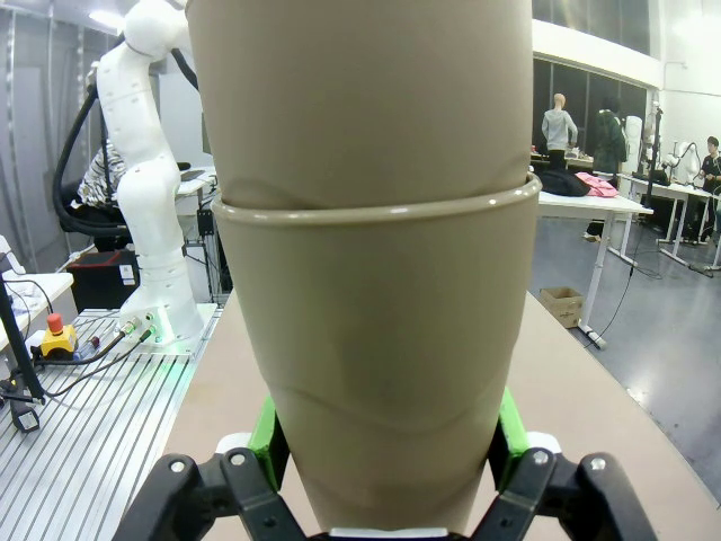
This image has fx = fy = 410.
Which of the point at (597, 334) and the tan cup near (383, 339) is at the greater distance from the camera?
The point at (597, 334).
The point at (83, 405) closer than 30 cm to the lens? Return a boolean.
False
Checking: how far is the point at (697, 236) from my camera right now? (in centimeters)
About 426.7 cm.
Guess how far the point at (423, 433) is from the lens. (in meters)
About 0.087 m.
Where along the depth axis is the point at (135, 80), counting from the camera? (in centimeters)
About 62.2 cm.
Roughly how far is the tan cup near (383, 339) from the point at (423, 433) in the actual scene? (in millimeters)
About 29 mm.
